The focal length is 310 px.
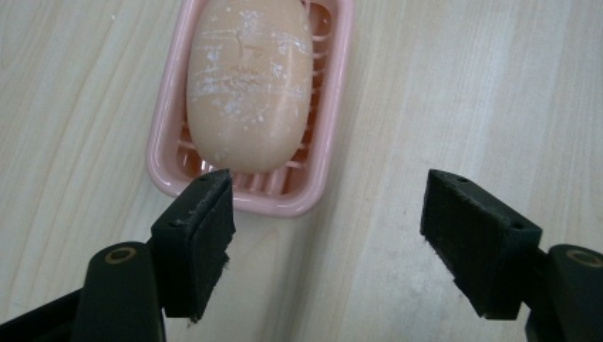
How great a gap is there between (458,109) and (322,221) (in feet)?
0.33

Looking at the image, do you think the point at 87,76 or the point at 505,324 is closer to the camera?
the point at 505,324

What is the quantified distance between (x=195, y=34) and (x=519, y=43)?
0.594 feet

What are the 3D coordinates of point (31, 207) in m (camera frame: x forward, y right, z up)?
(0.175, -0.153, -0.021)

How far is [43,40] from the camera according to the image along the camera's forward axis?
0.19 meters

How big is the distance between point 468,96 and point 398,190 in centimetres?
6.8

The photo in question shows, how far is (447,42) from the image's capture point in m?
0.18

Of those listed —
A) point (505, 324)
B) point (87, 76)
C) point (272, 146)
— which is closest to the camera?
point (272, 146)

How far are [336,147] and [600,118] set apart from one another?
0.15 m

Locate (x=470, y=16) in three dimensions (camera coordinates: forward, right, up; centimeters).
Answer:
(18.1, 10.1, 9.1)

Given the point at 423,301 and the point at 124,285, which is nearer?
the point at 124,285

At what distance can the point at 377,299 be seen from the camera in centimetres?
16.3

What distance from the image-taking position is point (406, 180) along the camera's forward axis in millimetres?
171

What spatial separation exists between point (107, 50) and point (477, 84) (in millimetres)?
220

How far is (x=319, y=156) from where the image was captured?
0.14 m

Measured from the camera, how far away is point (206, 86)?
13.5 centimetres

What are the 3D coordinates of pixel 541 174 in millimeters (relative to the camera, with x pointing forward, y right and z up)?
(169, 134, -2)

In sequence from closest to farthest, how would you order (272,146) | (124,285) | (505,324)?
1. (124,285)
2. (272,146)
3. (505,324)

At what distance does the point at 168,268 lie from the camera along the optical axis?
0.07m

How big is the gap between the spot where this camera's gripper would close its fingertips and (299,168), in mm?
45

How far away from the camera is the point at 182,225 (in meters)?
0.07

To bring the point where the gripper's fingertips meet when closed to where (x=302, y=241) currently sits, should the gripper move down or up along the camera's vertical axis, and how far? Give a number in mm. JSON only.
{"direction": "down", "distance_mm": 32}

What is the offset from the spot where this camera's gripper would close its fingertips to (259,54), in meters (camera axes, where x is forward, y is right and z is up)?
(0.022, -0.028, 0.057)

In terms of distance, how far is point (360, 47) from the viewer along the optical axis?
180 millimetres

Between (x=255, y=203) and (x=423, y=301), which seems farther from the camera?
(x=423, y=301)

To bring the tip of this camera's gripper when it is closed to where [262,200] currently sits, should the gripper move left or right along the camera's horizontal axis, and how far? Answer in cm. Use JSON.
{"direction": "left", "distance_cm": 2.8}

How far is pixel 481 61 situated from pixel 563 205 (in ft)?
0.30
